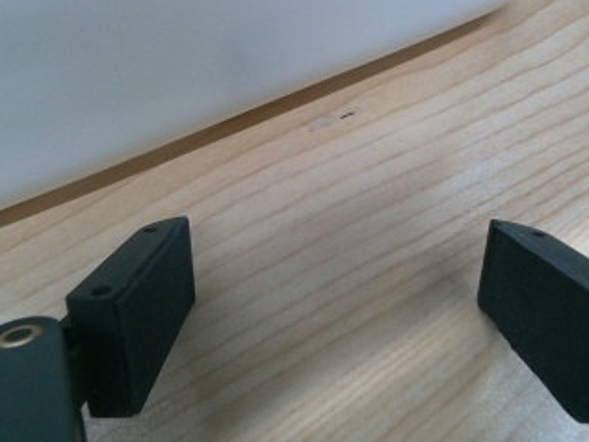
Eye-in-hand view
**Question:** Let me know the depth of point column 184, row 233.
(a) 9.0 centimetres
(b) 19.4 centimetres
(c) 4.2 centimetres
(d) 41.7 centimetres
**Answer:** a

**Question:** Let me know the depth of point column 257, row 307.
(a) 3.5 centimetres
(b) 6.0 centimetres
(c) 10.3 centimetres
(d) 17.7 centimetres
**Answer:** c

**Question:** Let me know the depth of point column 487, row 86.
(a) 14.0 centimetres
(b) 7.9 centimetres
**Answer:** a

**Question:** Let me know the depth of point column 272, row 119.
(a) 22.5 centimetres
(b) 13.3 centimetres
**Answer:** b

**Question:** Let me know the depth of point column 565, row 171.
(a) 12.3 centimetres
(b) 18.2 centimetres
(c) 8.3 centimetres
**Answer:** a

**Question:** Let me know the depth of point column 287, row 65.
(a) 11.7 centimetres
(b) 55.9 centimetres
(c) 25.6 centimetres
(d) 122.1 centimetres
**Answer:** a

